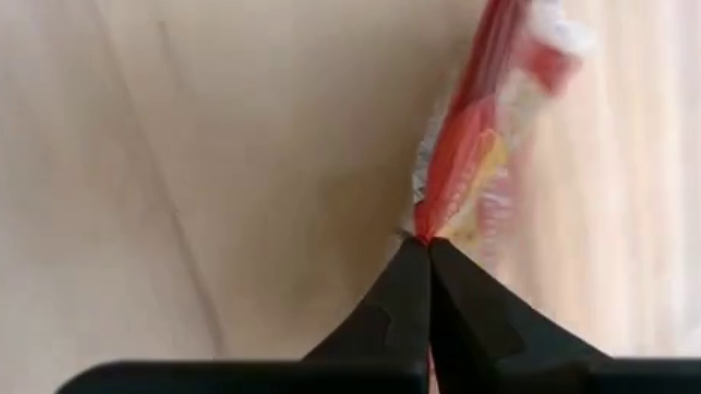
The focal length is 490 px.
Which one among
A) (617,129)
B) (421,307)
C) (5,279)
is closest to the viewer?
(421,307)

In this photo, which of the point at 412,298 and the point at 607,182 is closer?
the point at 412,298

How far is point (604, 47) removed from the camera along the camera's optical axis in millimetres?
207

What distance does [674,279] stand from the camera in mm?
267

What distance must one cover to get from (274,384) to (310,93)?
134 mm

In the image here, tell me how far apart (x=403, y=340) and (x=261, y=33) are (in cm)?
11.6

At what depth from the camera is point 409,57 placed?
170mm

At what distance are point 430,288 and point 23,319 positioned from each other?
0.402 feet

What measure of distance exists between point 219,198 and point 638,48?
7.90 inches

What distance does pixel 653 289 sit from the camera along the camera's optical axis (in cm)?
26.0

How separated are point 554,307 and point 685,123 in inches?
4.82

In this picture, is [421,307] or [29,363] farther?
[29,363]

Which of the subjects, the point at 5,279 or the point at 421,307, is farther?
the point at 5,279

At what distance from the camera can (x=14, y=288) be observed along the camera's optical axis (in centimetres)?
13.9

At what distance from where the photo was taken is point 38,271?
0.462 feet

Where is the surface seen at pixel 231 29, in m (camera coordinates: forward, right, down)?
(0.146, -0.036, -0.051)

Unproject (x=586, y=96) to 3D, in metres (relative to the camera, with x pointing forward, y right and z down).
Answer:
(0.209, 0.107, -0.045)

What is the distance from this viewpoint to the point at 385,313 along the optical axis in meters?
0.070

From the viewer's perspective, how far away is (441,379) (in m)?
0.086

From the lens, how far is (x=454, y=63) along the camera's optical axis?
0.584ft

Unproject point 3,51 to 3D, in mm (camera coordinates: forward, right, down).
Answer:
(126, -88, -37)

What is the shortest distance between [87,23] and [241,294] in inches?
3.64

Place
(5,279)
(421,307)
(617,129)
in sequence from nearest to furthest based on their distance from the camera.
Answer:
1. (421,307)
2. (5,279)
3. (617,129)
